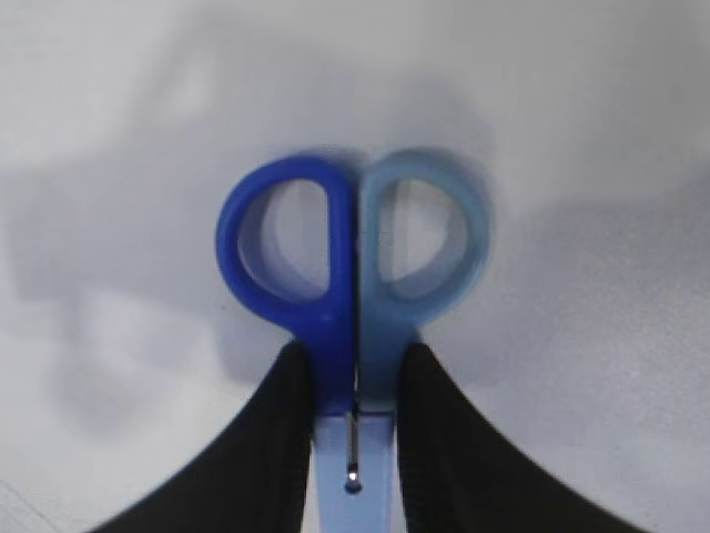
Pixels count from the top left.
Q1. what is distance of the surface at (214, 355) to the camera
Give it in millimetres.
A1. 119 mm

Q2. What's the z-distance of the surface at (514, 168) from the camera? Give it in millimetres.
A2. 106 mm

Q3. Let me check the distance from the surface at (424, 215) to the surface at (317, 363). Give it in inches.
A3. 1.5 in

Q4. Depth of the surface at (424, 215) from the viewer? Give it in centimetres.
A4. 10.9 cm

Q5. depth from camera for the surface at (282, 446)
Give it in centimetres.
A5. 7.9 cm

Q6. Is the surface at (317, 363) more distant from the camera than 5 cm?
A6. yes

